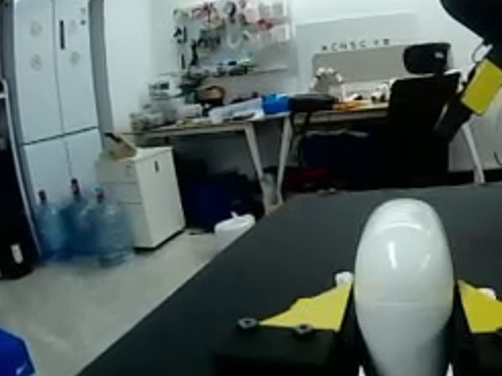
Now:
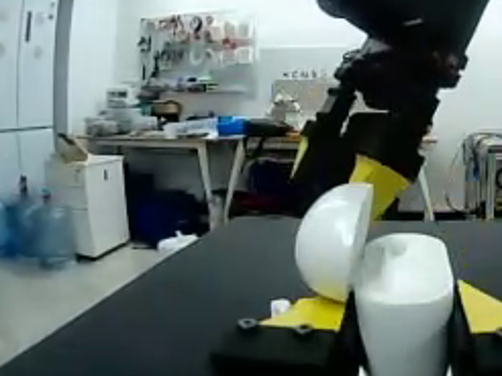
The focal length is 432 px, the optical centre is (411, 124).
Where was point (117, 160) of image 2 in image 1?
[166, 151]
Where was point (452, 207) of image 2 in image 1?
[500, 164]
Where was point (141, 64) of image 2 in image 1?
[179, 54]
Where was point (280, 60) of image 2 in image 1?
[318, 34]
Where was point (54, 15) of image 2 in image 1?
[86, 20]
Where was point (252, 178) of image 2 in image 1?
[301, 153]
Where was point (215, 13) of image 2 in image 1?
out of view
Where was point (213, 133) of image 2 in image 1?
[259, 113]
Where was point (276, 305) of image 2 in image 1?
[340, 278]
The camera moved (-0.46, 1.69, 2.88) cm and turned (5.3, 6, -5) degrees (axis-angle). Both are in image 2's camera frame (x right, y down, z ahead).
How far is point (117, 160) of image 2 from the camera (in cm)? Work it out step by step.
In image 1: (166, 151)
Lens distortion: too large to triangulate
Depth ≈ 234.5 cm
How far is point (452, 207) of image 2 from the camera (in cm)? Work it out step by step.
In image 1: (500, 164)
Lens distortion: small
Without the rotation = (500, 164) rotated by (-5.3, -6, 5) degrees = (449, 209)
Parallax in x = 449 - 452 = -3 px, too small to triangulate
Depth ≈ 314.6 cm
